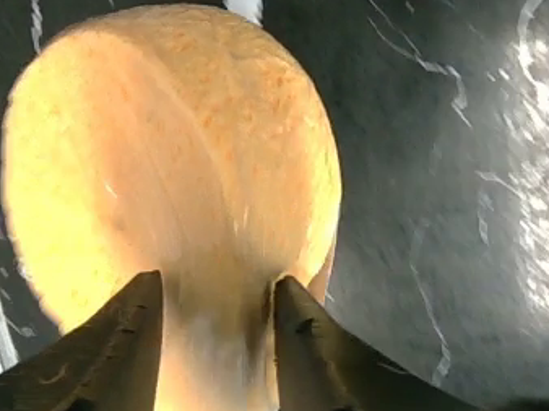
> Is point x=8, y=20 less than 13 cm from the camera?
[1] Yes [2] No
2
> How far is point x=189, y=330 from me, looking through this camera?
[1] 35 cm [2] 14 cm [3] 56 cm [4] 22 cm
2
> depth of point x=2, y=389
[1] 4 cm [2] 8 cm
2
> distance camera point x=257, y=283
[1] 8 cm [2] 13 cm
2
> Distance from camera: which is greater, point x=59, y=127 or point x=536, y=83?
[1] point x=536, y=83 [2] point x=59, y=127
1
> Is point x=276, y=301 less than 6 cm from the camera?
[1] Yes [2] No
2
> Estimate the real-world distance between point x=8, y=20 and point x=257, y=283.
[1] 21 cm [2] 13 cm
2
